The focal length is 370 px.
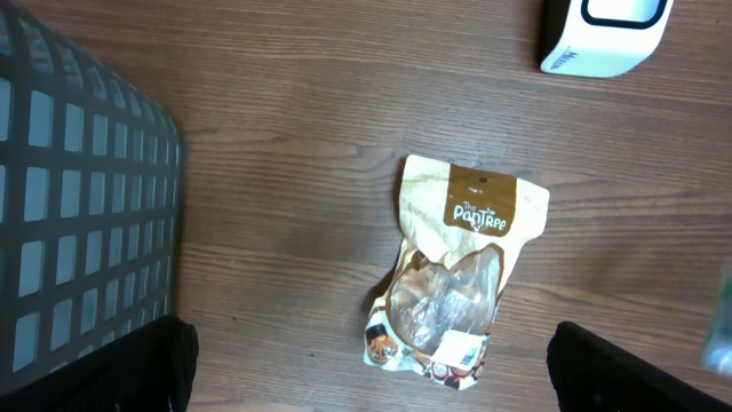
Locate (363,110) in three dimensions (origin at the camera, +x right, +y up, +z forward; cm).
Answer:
(-0.6, 10.2, 39.2)

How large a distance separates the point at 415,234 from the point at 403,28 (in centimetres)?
21.7

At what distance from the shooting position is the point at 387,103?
15.46 inches

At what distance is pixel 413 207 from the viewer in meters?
0.364

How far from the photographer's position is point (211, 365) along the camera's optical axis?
0.397 meters

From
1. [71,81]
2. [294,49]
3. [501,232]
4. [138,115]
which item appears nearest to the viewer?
[71,81]

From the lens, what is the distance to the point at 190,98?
0.389m

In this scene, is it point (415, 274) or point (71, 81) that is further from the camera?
point (415, 274)

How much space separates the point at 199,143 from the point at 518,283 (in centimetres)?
37.2

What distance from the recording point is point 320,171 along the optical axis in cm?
39.3

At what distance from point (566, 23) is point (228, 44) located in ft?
1.082

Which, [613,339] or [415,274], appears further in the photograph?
[613,339]

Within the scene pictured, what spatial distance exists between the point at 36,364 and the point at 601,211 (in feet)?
1.574

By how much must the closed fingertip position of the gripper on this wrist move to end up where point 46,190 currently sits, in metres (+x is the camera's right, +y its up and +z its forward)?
(-0.164, 0.042, 0.093)

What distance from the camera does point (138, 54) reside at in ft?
1.269

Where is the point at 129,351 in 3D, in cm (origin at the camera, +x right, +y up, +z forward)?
(-4.8, -2.9, 7.4)

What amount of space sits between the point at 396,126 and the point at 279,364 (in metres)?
0.283

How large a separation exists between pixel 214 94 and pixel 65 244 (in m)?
0.230

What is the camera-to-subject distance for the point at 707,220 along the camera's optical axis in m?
0.402

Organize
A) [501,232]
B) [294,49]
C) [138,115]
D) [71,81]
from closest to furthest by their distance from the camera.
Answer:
[71,81] < [138,115] < [501,232] < [294,49]

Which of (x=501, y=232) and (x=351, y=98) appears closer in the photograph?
(x=501, y=232)

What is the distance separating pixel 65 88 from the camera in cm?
19.6

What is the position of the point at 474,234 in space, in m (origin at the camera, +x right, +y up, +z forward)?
(0.101, -0.026, 0.357)

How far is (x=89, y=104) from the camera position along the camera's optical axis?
216mm

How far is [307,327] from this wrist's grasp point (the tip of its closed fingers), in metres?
0.323

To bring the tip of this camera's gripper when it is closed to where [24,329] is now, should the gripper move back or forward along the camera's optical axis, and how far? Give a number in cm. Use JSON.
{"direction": "forward", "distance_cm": 8.7}

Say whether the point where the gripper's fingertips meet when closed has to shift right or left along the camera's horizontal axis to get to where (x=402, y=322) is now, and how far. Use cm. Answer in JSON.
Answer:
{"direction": "right", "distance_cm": 3.4}
